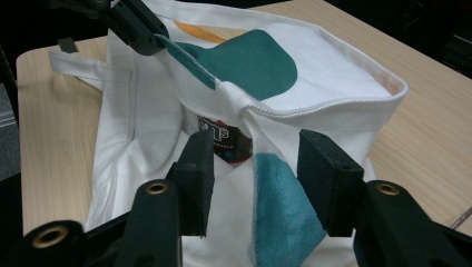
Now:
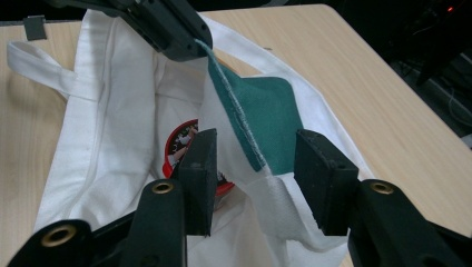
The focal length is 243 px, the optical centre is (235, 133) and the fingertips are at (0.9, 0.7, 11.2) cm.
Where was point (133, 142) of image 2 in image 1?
[162, 108]
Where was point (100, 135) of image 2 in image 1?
[134, 106]
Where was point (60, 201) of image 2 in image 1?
[109, 156]
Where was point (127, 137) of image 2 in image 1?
[157, 106]
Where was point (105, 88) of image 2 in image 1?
[133, 72]
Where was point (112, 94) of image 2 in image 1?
[140, 75]
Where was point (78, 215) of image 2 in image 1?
[125, 165]
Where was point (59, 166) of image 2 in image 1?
[103, 132]
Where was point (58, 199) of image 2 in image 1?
[107, 155]
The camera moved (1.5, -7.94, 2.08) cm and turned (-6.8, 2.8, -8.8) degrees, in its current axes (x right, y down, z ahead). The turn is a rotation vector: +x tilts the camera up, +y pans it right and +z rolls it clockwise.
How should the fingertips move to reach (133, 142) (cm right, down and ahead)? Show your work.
Same point in image 1: (162, 108)
Lens distortion: small
Corrected for the turn = (162, 108) rotated by (6.8, -2.8, 8.8) degrees = (154, 65)
Shift in y = 65 - 142 = -77 px
Pixels from centre = 65 - 133 = -68 px
Depth = (focal length * move down - pixels from centre * move ahead) / shift = (243 * (-7.94) - (-68) * 2.08) / (-77) = (-1929.42 - (-141.44)) / (-77) = -1787.98 / (-77) = 23.2 cm
Right of the camera = (x - centre x) * depth / focal length = (133 - 235) * 23.2 / 243 = -9.7 cm
Down from the camera = (y - centre y) * depth / focal length = (142 - 133) * 23.2 / 243 = 0.9 cm
From the fingertips = (right, down, depth) - fingertips = (-9.7, 0.9, 23.2) - (0.9, 0.7, 11.2) = (-10.6, 0.2, 12.0) cm
Between the fingers? no
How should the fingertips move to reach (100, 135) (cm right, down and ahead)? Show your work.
Same point in image 1: (134, 106)
Lens distortion: small
Corrected for the turn = (134, 106) rotated by (6.8, -2.8, 8.8) degrees = (125, 58)
Shift in y = 58 - 135 = -77 px
Pixels from centre = 58 - 133 = -75 px
Depth = (focal length * move down - pixels from centre * move ahead) / shift = (243 * (-7.94) - (-75) * 2.08) / (-77) = (-1929.42 - (-156)) / (-77) = -1773.42 / (-77) = 23.0 cm
Right of the camera = (x - centre x) * depth / focal length = (100 - 235) * 23.0 / 243 = -12.8 cm
Down from the camera = (y - centre y) * depth / focal length = (135 - 133) * 23.0 / 243 = 0.2 cm
From the fingertips = (right, down, depth) - fingertips = (-12.8, 0.2, 23.0) - (0.9, 0.7, 11.2) = (-13.7, -0.5, 11.8) cm
Between the fingers? no
